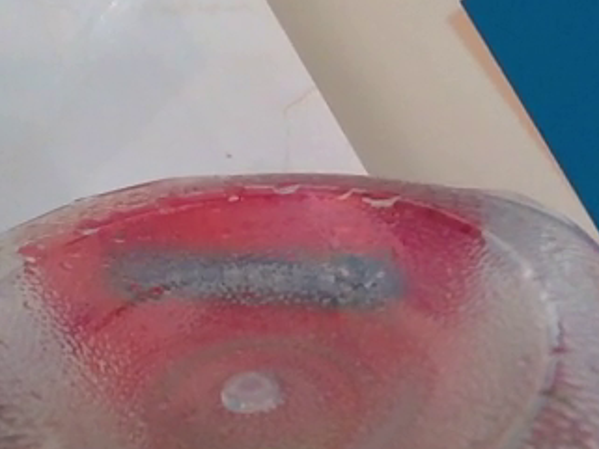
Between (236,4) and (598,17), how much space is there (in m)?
0.28

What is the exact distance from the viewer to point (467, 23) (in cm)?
60.4

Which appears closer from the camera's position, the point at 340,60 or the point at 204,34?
the point at 204,34

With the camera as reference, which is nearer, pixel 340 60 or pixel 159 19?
pixel 159 19

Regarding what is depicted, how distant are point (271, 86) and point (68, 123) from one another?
0.21 m

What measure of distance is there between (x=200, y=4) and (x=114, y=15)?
0.319 ft

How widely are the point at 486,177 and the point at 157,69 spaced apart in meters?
0.29

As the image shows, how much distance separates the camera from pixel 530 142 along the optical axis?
59.5cm

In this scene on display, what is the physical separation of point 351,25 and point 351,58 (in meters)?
0.03

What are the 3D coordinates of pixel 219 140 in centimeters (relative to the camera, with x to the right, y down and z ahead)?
(-5.5, -5.7, 50.5)

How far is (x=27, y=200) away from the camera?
1.215ft

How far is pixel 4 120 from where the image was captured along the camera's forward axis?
1.260 feet

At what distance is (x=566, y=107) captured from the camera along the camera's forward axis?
22.71 inches

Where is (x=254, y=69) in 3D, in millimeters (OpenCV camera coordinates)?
(-35, -121, 578)

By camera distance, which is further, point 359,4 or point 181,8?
point 359,4

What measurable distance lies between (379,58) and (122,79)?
26.4cm

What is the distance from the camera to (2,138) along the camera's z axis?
377 millimetres

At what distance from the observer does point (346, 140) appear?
24.70 inches

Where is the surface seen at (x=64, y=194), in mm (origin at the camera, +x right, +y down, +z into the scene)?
(-125, -16, 388)

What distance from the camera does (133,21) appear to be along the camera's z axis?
50.1 centimetres

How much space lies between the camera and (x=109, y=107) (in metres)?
0.45
